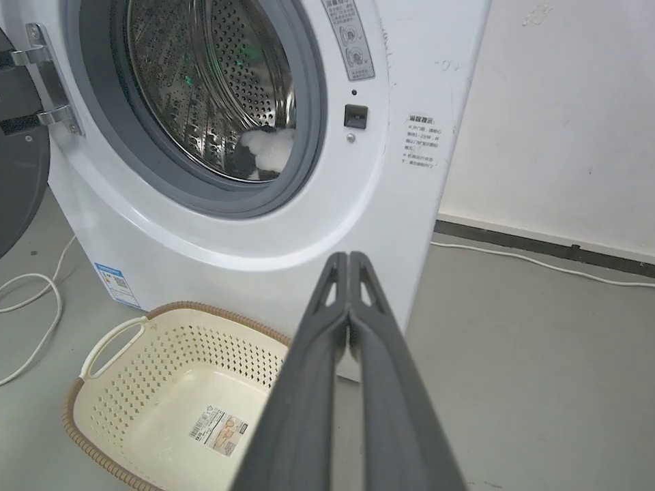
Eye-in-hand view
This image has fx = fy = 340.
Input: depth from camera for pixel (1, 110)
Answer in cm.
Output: I'd estimate 39.8 cm.
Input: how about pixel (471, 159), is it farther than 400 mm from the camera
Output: Yes
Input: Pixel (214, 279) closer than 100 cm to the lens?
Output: Yes
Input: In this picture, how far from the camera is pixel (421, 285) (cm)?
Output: Maybe 80.7 cm.
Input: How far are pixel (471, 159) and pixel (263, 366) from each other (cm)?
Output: Around 67.1 cm.
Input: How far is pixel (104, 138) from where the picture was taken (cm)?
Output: About 47.2 cm from the camera.
